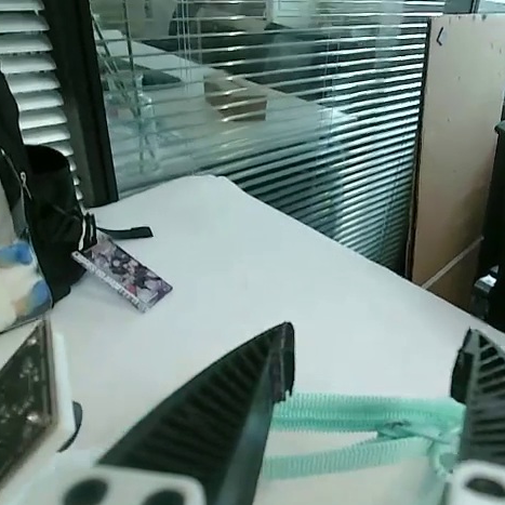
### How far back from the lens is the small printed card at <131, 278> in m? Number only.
0.529

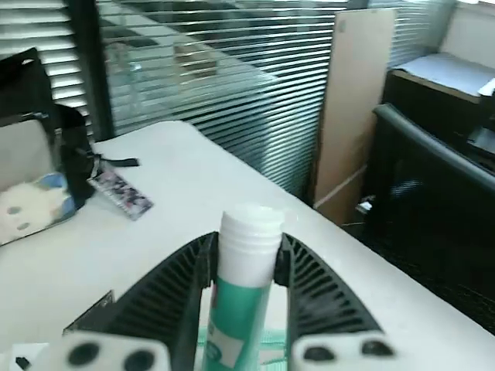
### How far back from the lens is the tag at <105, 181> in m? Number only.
0.564

